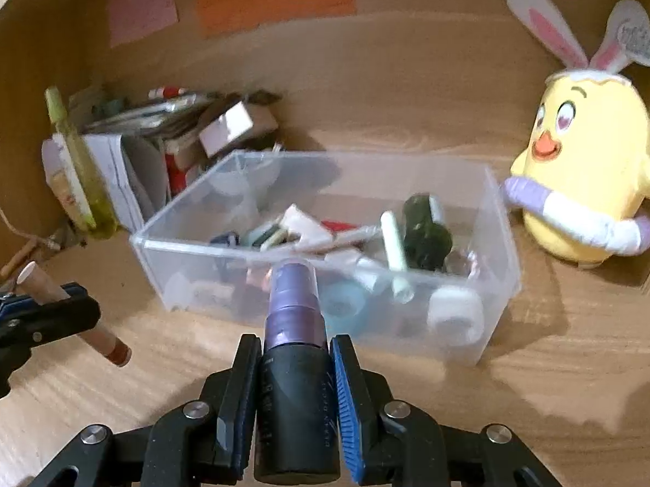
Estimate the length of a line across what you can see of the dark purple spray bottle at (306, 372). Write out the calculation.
Physical size ≈ 2.3 cm
Opposite edges: (260, 372), (333, 372)
Size in pixels = 333 - 260 = 73 px
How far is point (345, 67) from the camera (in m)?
0.343
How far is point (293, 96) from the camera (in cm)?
38.8
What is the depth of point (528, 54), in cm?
24.3
